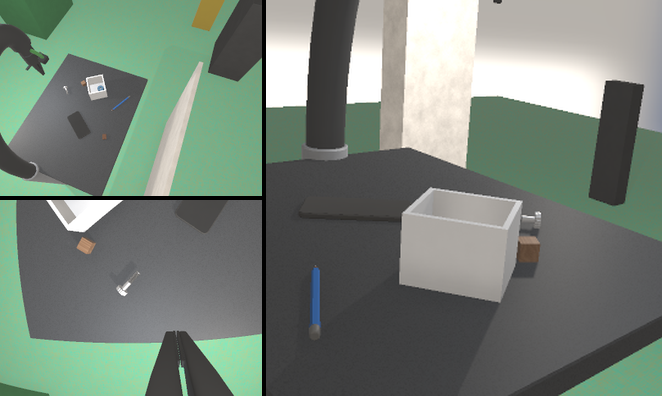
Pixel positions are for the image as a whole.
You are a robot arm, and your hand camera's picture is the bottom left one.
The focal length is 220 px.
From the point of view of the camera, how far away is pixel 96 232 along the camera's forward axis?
42.1 centimetres

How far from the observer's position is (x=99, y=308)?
0.46 meters

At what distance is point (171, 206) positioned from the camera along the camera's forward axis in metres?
0.39

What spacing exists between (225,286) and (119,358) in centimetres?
94.1

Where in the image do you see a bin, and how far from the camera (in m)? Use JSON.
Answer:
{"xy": [74, 205], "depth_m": 0.410}

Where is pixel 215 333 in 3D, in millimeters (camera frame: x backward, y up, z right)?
(-442, -82, 182)

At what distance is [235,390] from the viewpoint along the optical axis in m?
1.21

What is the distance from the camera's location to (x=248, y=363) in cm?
114.6

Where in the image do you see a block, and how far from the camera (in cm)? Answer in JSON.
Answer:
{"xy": [86, 245], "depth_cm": 40.6}

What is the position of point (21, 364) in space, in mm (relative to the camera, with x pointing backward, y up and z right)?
(-1370, -494, -784)

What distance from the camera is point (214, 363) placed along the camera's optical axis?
1.17 meters

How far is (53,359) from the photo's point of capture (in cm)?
130.8

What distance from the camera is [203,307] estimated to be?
1.413 feet

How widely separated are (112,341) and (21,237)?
31.8 cm

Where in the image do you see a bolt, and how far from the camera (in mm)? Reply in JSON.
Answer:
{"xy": [127, 284], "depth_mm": 422}
